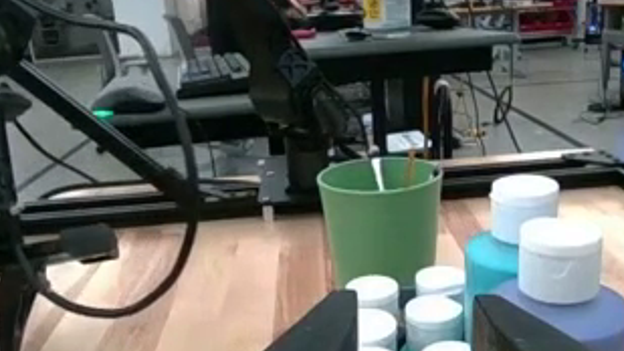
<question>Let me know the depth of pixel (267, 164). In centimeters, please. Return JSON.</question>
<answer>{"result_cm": 86.6}</answer>
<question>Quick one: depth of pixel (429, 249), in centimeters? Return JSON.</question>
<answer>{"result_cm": 44.3}</answer>
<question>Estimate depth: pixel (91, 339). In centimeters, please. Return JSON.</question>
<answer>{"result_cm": 51.2}</answer>
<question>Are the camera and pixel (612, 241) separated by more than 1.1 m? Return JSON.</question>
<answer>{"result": false}</answer>
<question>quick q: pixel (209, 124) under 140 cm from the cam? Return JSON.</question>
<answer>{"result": true}</answer>
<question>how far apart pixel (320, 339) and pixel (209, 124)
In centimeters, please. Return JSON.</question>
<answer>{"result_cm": 104.9}</answer>
